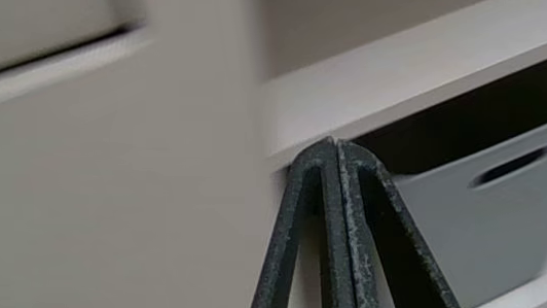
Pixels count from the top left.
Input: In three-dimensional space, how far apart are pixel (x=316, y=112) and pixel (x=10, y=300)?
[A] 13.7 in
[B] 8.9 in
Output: [B] 8.9 in
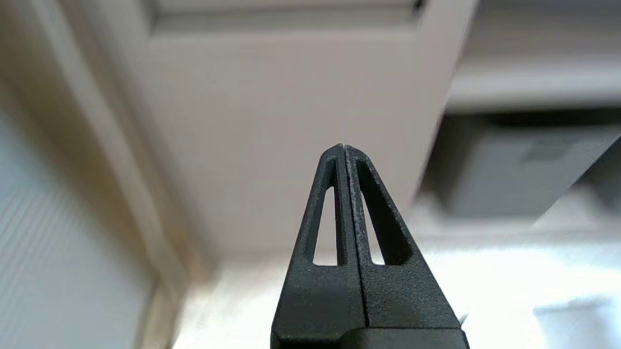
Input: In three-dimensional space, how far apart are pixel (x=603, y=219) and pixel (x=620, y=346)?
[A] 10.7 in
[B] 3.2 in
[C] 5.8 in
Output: [A] 10.7 in
